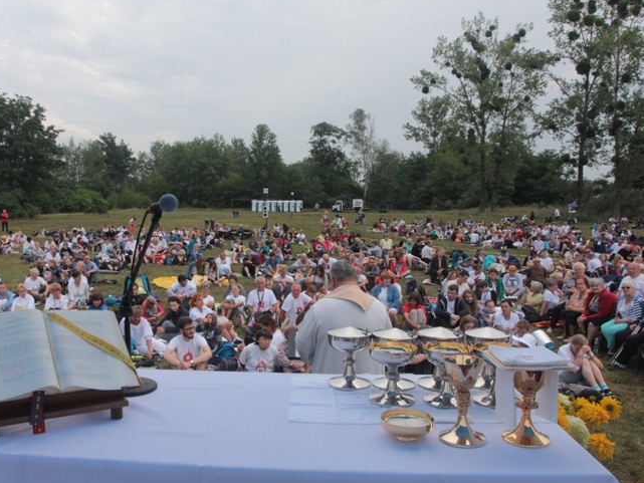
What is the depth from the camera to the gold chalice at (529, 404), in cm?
172.2
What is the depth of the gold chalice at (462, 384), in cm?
174.7
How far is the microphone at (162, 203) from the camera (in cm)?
230.9
